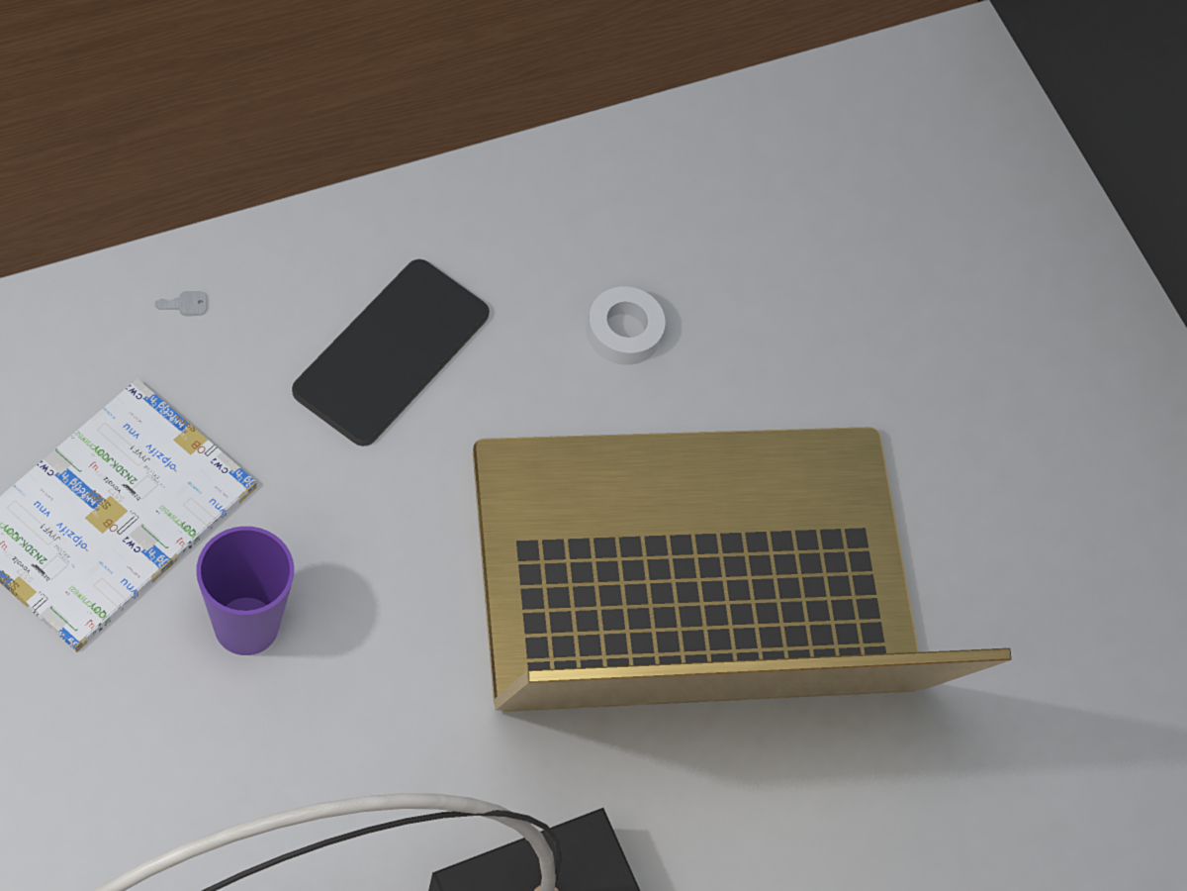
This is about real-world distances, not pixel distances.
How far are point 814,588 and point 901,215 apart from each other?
0.354 m

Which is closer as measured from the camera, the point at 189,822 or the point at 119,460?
the point at 189,822

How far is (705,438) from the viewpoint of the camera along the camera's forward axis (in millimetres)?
1710

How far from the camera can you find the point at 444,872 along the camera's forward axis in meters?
1.494

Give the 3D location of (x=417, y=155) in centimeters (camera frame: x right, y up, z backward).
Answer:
(-20.3, 33.5, -261.7)

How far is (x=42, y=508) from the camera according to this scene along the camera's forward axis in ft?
5.303

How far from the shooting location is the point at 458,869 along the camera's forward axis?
149.7 cm

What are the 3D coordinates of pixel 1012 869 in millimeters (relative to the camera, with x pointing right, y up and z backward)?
(295, -299, -1596)

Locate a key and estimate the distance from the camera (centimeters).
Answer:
(185, 303), 171.5 centimeters

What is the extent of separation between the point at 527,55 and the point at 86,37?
0.516 meters

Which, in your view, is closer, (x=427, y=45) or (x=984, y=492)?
(x=984, y=492)

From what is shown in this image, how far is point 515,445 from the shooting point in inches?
66.41

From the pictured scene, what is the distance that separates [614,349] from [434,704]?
314 mm

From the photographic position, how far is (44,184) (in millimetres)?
2536

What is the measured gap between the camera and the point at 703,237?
1808 millimetres

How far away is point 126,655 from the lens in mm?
1585

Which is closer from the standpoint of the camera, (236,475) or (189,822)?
(189,822)

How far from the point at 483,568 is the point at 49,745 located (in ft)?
1.074
